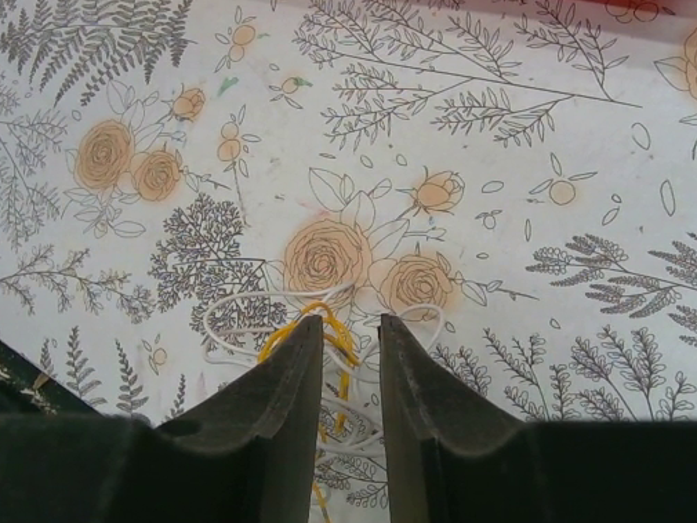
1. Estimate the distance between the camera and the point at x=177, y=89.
Maybe 279 millimetres.
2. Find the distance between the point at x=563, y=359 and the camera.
It's about 188 millimetres away.
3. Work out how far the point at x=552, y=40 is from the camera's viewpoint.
Maybe 212 millimetres.
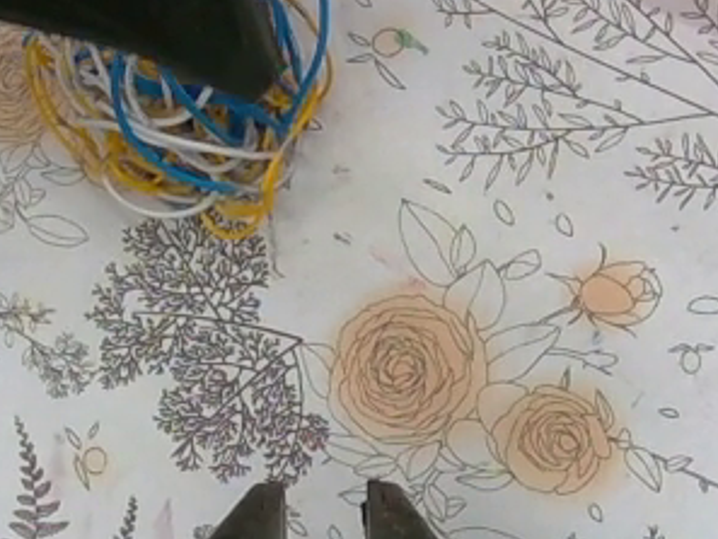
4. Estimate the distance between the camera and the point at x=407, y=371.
Maybe 245 millimetres.
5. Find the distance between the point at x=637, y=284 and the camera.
It's about 236 millimetres away.
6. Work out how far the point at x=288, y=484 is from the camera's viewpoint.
Maybe 245 millimetres.
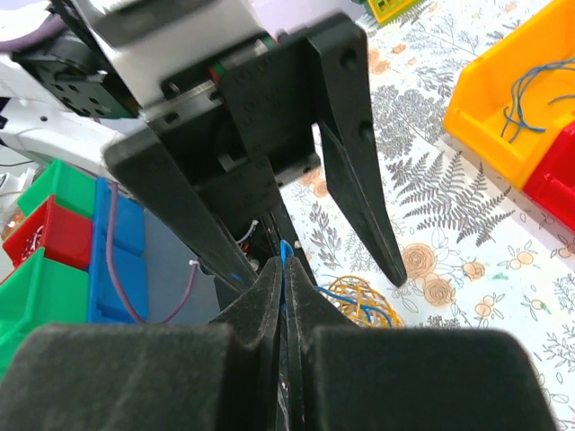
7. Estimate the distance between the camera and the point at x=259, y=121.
Maybe 156 millimetres.
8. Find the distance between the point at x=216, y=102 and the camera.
It's about 143 millimetres away.
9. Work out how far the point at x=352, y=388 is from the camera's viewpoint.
Maybe 30 millimetres.
